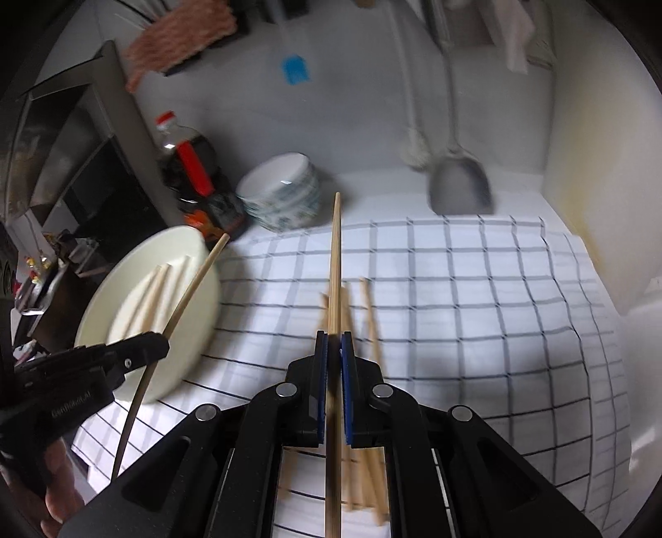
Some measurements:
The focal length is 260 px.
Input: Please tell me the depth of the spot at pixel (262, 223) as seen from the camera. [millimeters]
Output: The camera is 358 millimeters from the spot at pixel (262, 223).
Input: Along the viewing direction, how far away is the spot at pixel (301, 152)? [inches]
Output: 15.1 inches, roughly.
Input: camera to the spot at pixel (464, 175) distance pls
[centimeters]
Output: Approximately 28.0 centimeters.
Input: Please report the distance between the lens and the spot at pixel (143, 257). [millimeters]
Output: About 373 millimeters from the camera.
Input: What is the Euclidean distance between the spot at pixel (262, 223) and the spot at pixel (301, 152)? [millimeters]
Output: Around 140 millimeters.
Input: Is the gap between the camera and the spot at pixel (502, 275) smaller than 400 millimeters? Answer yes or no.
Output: yes
